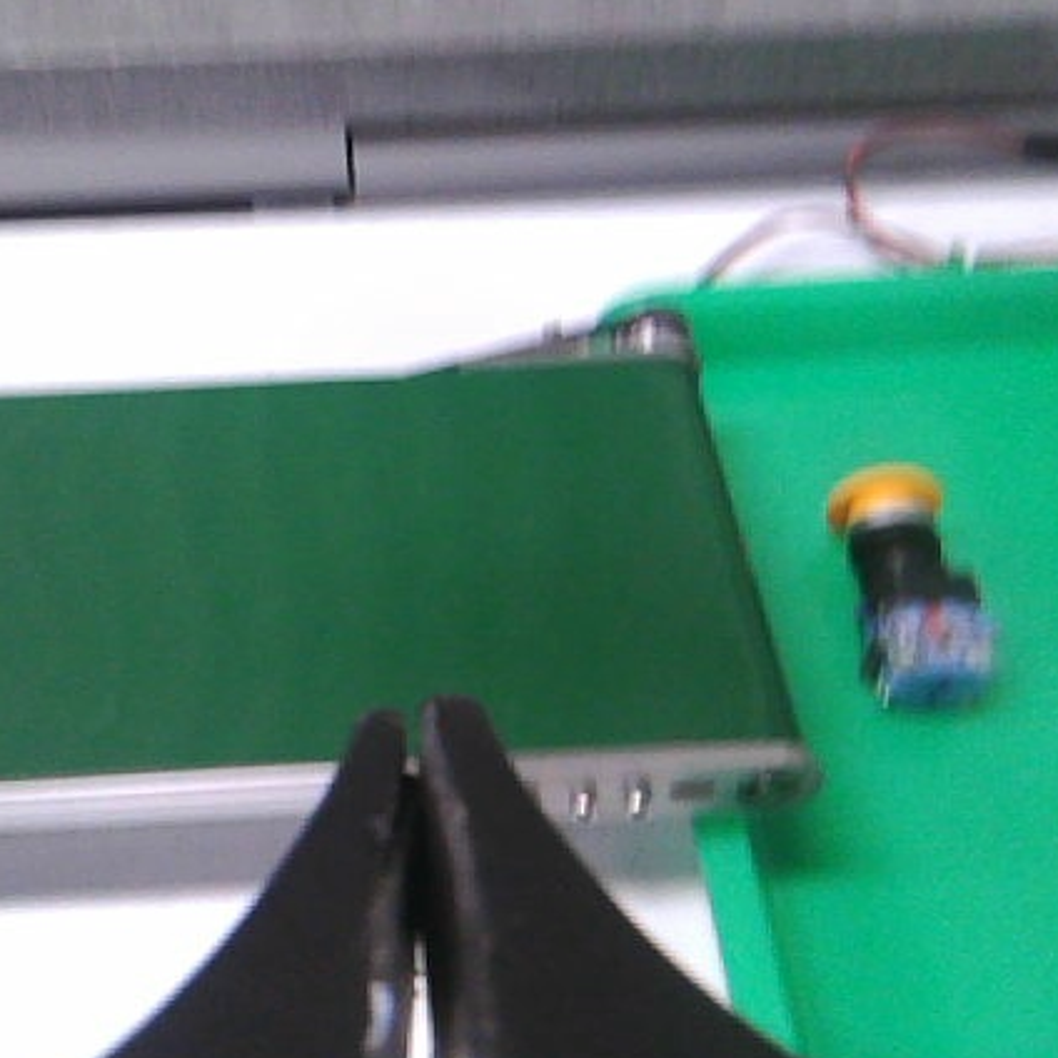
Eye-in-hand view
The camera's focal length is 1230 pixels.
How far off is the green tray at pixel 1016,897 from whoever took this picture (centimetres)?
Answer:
Approximately 34.3 centimetres.
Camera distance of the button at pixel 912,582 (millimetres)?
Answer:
Approximately 380 millimetres.
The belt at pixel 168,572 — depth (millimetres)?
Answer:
Approximately 349 millimetres.
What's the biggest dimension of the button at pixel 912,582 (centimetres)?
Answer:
Approximately 8.0 centimetres.
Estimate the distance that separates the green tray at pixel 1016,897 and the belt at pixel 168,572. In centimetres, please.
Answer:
Approximately 25.3 centimetres.
